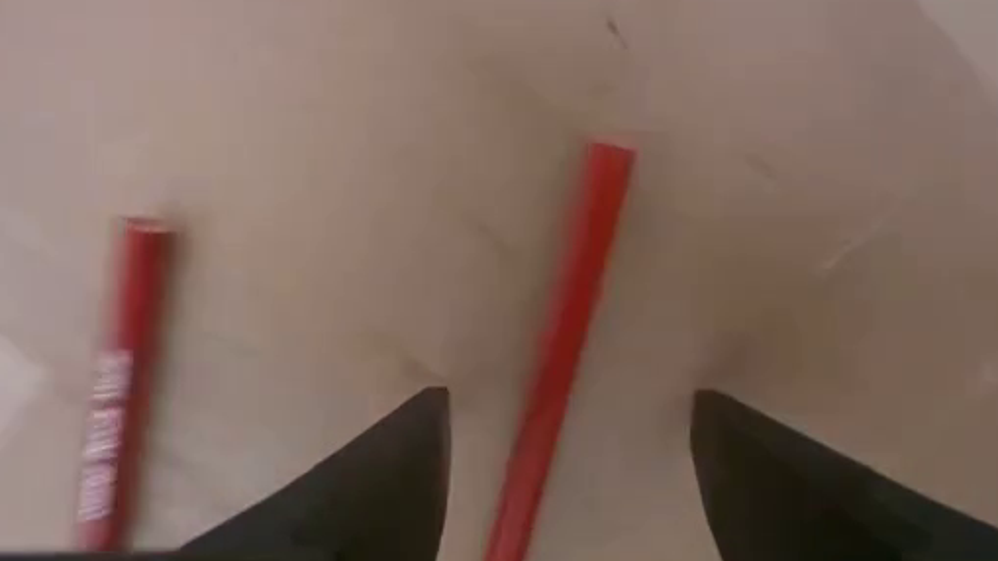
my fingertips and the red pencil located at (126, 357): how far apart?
About 80 mm
